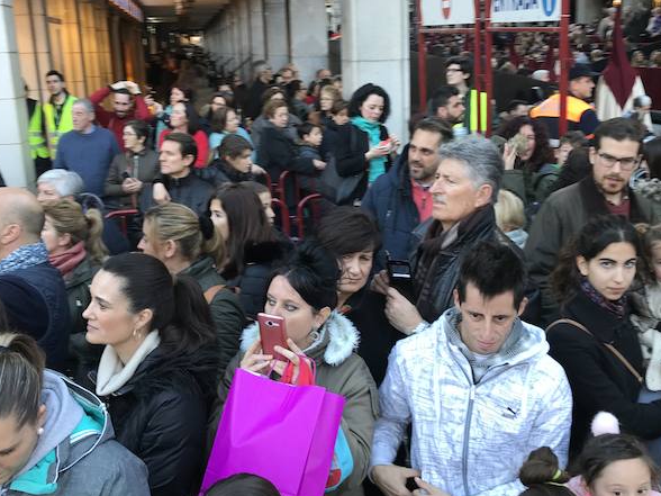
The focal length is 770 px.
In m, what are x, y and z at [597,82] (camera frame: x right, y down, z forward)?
(4.27, -2.64, 12.16)

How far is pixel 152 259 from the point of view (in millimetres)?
2916

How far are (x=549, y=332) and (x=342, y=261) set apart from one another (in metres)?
0.88

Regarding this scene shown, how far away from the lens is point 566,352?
9.58 feet

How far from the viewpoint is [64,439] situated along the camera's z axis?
212 centimetres

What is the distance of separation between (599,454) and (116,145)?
6508mm

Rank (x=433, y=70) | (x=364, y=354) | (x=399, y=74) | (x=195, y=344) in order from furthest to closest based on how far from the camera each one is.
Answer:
(x=433, y=70) → (x=399, y=74) → (x=364, y=354) → (x=195, y=344)

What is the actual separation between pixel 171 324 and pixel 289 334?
0.45 m

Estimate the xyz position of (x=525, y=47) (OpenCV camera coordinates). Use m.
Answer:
(6.27, -6.43, 24.57)

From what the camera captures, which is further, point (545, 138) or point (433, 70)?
point (433, 70)

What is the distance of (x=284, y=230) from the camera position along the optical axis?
7989 mm

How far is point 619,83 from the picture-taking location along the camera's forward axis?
10.1 meters

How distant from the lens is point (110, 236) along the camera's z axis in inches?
210

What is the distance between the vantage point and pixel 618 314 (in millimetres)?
3077

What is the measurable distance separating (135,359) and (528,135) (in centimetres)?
469

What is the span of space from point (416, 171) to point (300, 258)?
2117 millimetres

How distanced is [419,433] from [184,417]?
2.78ft

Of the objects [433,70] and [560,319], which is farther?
[433,70]

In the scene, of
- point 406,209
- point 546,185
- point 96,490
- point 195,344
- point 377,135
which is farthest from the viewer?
point 377,135

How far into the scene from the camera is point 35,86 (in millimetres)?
12388

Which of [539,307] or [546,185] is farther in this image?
[546,185]

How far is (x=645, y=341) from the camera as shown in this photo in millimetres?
3278

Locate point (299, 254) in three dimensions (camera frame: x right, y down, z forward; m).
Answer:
(-0.12, 0.03, 2.91)
